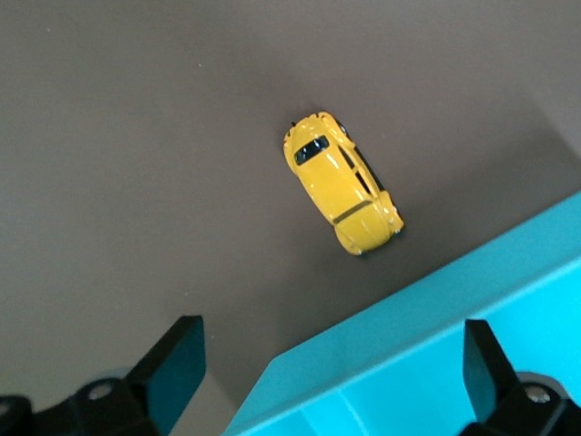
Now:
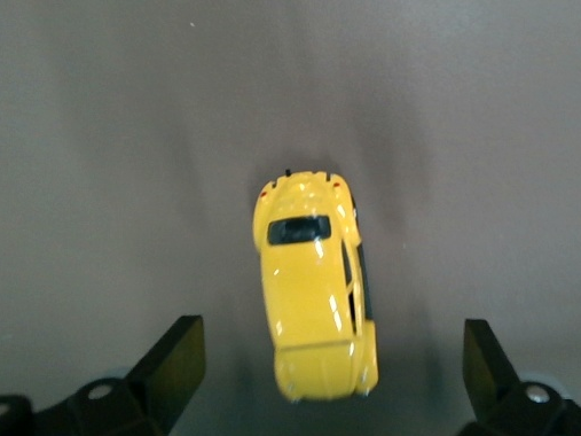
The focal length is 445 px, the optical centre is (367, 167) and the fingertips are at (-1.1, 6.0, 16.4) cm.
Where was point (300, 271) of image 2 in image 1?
[325, 174]
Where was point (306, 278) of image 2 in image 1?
[328, 175]
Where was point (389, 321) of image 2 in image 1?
[396, 186]
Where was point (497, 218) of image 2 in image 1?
[433, 94]
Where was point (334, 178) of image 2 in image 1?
[320, 114]
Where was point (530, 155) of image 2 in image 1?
[435, 47]
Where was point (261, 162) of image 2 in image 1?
[276, 125]
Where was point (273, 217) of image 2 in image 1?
[294, 150]
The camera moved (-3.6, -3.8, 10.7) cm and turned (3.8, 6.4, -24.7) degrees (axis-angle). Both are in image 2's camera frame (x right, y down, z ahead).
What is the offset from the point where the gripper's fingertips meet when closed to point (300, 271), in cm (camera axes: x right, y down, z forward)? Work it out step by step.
Match in image 1: (325, 174)
Lens distortion: small
Corrected for the turn = (325, 174) rotated by (-3.8, -6.4, 24.7) degrees = (270, 174)
Shift in y = 174 - 271 = -97 px
Pixels from centre = 174 - 167 = 7 px
Depth = (focal length · move down - pixels from centre · move ahead) / shift = (445 · (-3.8) - 7 · 10.7) / (-97) = (-1691 - 74.9) / (-97) = -1765.9 / (-97) = 18.2 cm
Right of the camera = (x - centre x) · depth / focal length = (300 - 367) · 18.2 / 445 = -2.7 cm
Down from the camera = (y - centre y) · depth / focal length = (271 - 167) · 18.2 / 445 = 4.3 cm
From the fingertips = (right, down, depth) - fingertips = (-2.7, 4.3, 18.2) - (-1.1, 6.0, 16.4) = (-1.6, -1.7, 1.8) cm
Between the fingers? no
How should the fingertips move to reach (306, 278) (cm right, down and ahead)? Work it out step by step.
Match in image 1: (328, 175)
Lens distortion: small
Corrected for the turn = (328, 175) rotated by (-3.8, -6.4, 24.7) degrees = (272, 176)
Shift in y = 176 - 278 = -102 px
Pixels from centre = 176 - 167 = 9 px
Depth = (focal length · move down - pixels from centre · move ahead) / shift = (445 · (-3.8) - 9 · 10.7) / (-102) = (-1691 - 96.3) / (-102) = -1787.3 / (-102) = 17.5 cm
Right of the camera = (x - centre x) · depth / focal length = (306 - 367) · 17.5 / 445 = -2.4 cm
Down from the camera = (y - centre y) · depth / focal length = (278 - 167) · 17.5 / 445 = 4.4 cm
From the fingertips = (right, down, depth) - fingertips = (-2.4, 4.4, 17.5) - (-1.1, 6.0, 16.4) = (-1.3, -1.6, 1.1) cm
Between the fingers? maybe
